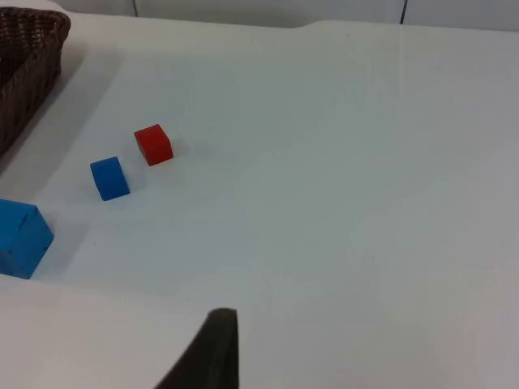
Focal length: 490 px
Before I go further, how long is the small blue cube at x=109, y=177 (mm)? Probably 42 mm.
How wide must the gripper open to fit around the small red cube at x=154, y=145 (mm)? Probably around 32 mm.
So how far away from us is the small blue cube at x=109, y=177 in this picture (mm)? 495 mm, roughly.
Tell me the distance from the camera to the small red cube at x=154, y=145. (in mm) About 525 mm.
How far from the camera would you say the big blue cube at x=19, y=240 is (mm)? 430 mm or so.
